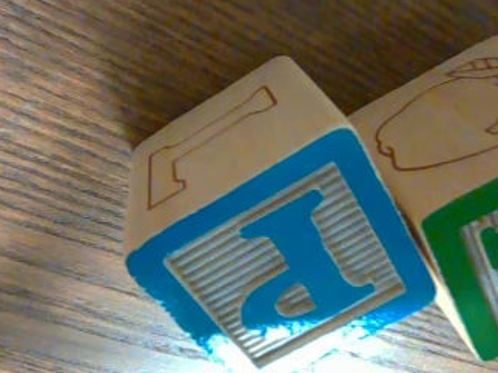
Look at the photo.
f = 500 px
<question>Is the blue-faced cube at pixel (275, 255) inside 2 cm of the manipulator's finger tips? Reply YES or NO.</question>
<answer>NO</answer>
